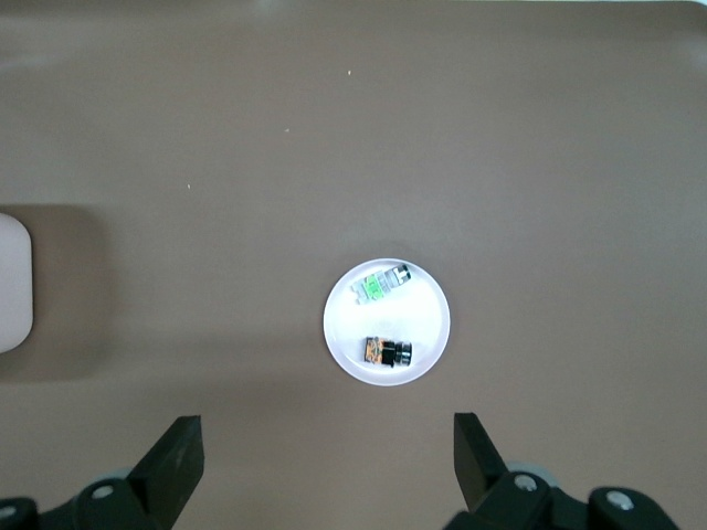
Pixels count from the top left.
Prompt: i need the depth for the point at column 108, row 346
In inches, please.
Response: 24.5in

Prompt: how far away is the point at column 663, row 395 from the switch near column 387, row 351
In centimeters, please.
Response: 43.7cm

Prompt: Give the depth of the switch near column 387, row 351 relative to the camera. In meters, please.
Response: 0.610m

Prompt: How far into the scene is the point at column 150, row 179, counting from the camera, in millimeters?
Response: 627mm

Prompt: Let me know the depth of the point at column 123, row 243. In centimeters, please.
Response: 62.5cm

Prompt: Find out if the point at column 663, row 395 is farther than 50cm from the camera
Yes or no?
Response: yes

